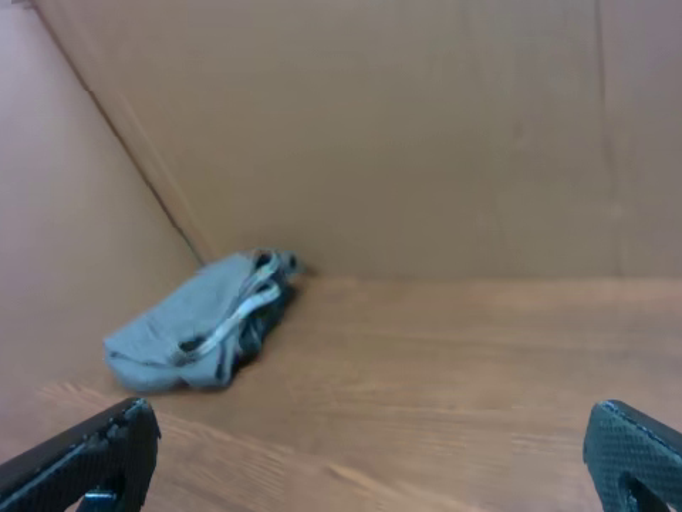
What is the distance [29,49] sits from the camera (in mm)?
892

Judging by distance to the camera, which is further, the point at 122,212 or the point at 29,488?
the point at 122,212

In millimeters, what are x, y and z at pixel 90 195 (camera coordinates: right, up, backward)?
(-510, 123, -972)

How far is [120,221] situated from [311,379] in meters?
0.63

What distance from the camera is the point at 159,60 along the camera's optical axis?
82.6 centimetres

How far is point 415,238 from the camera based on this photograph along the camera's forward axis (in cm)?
74.5

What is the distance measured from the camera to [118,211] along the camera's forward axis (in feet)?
3.33

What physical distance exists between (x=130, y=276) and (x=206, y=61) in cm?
50.8

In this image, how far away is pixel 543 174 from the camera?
1.906 ft

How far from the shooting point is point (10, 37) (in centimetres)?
87.2

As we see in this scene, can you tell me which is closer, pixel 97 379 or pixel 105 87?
pixel 97 379

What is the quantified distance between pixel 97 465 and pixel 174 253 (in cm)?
108.4

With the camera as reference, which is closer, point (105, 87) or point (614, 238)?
point (614, 238)

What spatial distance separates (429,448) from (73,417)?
0.60 m

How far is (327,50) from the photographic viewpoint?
2.125ft

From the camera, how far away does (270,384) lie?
647 millimetres

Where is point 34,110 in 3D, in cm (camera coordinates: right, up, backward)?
(-57.4, 27.4, -89.7)
